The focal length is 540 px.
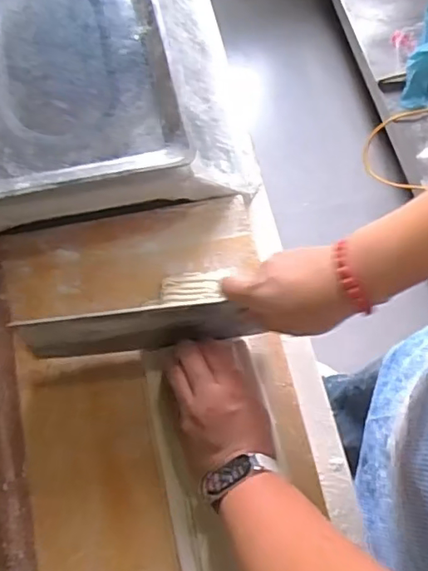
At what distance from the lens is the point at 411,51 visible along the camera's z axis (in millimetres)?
1421

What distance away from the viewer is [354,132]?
1602mm

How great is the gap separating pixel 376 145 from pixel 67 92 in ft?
3.47

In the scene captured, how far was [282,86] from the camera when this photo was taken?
165.1 centimetres

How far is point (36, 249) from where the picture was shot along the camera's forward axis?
57.7 cm

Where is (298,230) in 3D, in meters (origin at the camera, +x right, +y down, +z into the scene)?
(0.231, -0.150, 1.455)

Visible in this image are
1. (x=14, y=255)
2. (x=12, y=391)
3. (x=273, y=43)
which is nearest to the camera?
(x=12, y=391)

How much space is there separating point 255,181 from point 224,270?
140 mm

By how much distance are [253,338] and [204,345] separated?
0.214 feet

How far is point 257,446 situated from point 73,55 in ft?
1.44

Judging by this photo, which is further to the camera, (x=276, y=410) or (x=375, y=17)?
(x=375, y=17)

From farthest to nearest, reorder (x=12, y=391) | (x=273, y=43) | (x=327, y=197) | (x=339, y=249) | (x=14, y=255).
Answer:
(x=273, y=43) → (x=327, y=197) → (x=14, y=255) → (x=12, y=391) → (x=339, y=249)

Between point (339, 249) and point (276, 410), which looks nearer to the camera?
point (339, 249)

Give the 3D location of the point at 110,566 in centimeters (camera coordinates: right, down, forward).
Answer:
(-9.0, 24.4, 50.2)

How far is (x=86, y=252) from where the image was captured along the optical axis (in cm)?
58.2

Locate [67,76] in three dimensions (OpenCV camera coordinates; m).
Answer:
(-0.155, -0.221, 0.556)

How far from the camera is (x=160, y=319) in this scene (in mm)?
489

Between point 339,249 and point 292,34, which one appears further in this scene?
point 292,34

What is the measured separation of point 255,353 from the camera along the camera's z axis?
21.89 inches

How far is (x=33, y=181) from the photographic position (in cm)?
51.1

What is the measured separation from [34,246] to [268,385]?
0.932ft

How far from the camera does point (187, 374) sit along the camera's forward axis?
0.48 metres

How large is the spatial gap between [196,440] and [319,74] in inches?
59.19
